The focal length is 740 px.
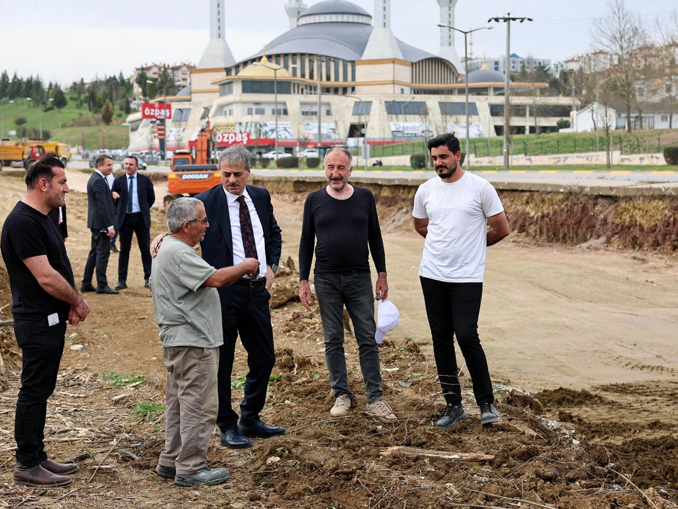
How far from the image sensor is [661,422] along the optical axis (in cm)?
647

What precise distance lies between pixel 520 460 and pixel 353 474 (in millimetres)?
1119

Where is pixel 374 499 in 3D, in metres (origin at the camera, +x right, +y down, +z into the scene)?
(0.21, 1.46, 4.41)

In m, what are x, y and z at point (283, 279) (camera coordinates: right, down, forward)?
(-0.96, 0.43, 12.80)

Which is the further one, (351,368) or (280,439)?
(351,368)

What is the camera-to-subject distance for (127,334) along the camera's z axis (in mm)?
9133

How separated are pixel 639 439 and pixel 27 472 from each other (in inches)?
185

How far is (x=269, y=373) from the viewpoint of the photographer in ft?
17.9

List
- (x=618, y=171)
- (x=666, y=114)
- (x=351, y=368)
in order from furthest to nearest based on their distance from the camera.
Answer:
(x=666, y=114) → (x=618, y=171) → (x=351, y=368)

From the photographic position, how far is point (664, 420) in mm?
6536

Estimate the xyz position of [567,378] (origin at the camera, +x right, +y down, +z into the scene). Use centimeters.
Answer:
(248, 134, 794)

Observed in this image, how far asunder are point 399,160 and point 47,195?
205ft

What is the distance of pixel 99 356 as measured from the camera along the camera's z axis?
27.3ft

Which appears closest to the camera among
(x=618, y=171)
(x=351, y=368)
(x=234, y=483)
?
(x=234, y=483)

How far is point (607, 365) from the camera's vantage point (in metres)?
8.43

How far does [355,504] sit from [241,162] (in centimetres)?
241

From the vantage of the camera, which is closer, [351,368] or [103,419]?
[103,419]

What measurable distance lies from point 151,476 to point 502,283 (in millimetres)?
9802

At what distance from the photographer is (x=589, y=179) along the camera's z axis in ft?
74.9

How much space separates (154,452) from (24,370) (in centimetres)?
107

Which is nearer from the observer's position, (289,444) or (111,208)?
(289,444)

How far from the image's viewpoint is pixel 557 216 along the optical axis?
1875 centimetres

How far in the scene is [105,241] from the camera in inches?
429
